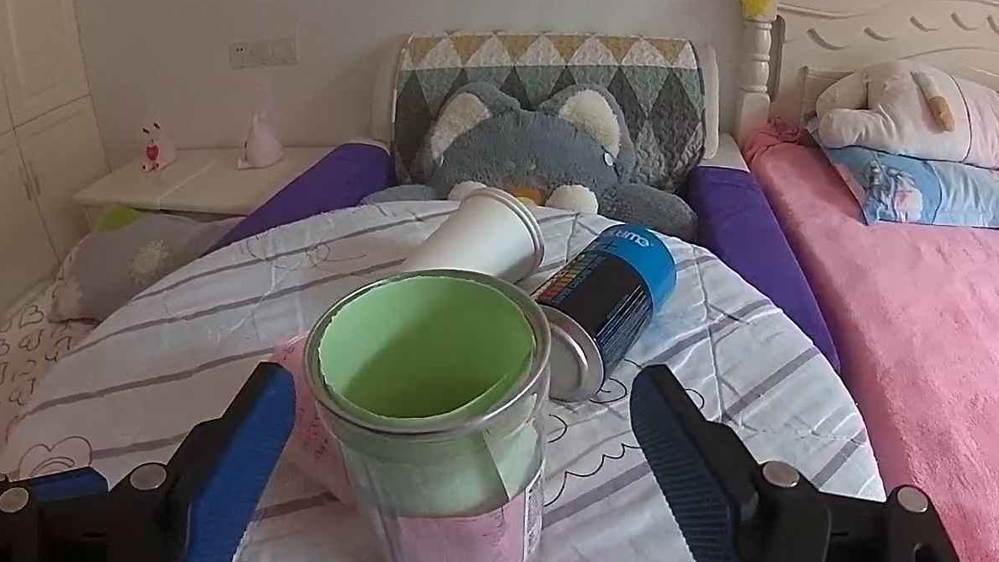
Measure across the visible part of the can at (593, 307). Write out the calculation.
Actual size ≈ 5.8 cm
Edges: (552, 277), (635, 339)
Size in the image = √((635 − 552)² + (339 − 277)²) = 104 px
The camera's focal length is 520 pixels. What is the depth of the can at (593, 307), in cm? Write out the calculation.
Distance = focal length × actual size ÷ size in the image = 520 × 5.8 ÷ 104 = 29.0 cm
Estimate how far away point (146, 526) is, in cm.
5.9
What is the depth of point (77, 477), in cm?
14.5
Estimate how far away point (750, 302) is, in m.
0.335
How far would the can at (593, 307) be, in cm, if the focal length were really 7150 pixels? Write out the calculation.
Distance = focal length × actual size ÷ size in the image = 7150 × 5.8 ÷ 104 = 398.8 cm
